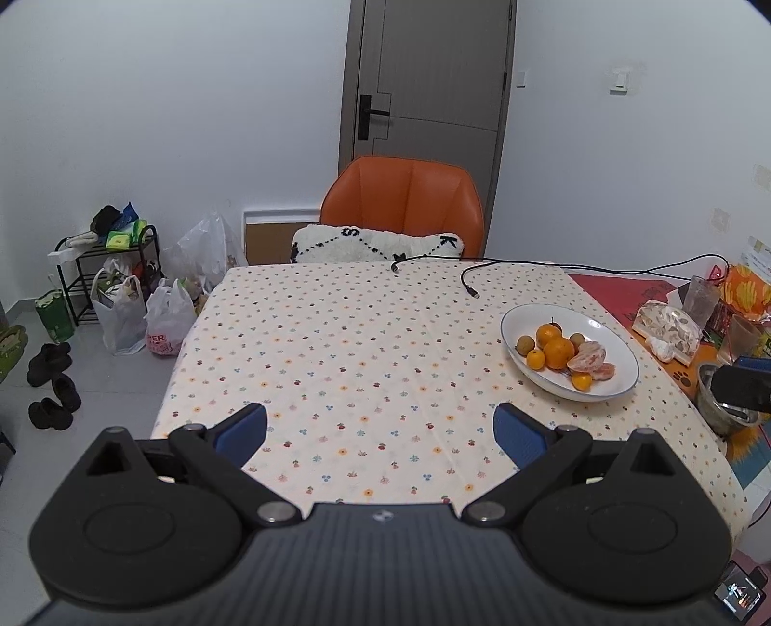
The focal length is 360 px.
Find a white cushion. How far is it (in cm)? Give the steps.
Pixel: (376, 245)
Edge pixels: (292, 244), (463, 244)
Apparent size = 463 - 292 = 171 px
Real size ≈ 46.7 cm
Distance = focal length * real size / apparent size = 360 * 46.7 / 171 = 98.3 cm
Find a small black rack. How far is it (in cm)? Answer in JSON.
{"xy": [91, 269], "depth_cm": 153.0}
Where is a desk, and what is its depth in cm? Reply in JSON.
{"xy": [347, 347], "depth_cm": 44.6}
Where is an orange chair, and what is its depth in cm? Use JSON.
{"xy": [402, 212], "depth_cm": 103.8}
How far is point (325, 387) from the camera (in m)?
0.38
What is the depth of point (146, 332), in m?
1.36
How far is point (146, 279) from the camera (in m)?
1.51
